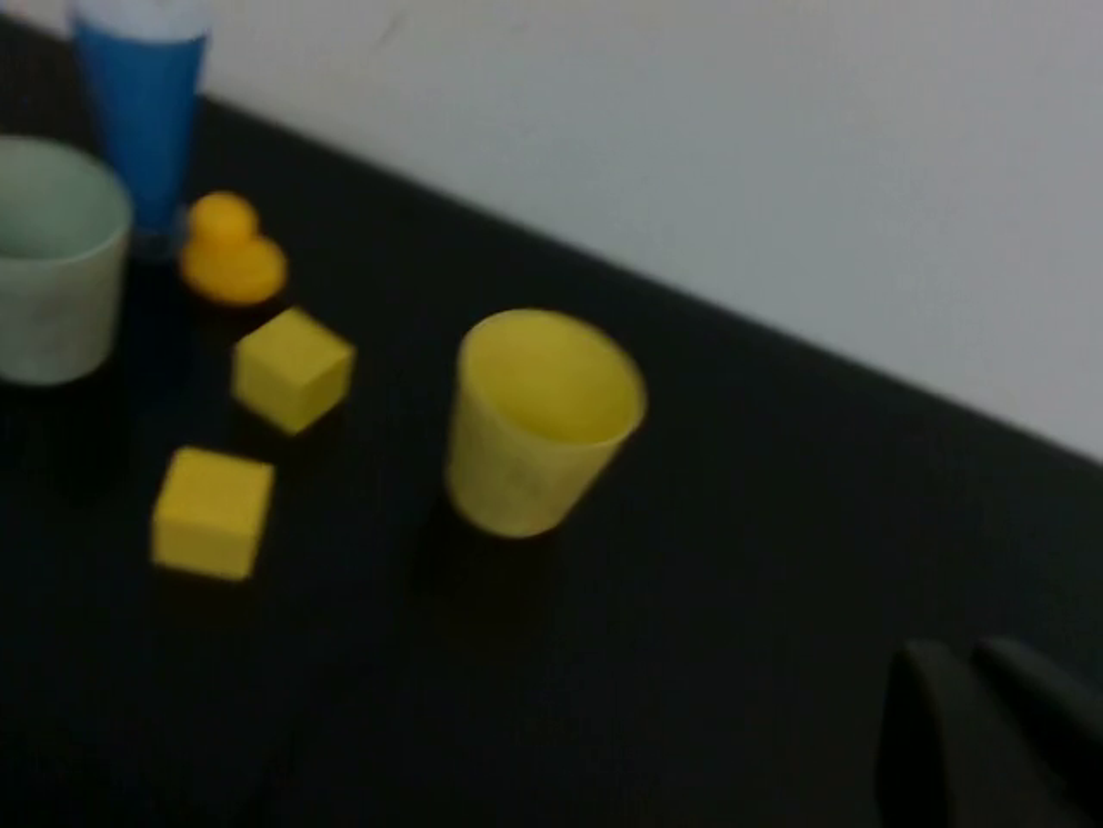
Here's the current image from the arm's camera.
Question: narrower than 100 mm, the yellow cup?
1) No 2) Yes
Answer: 2)

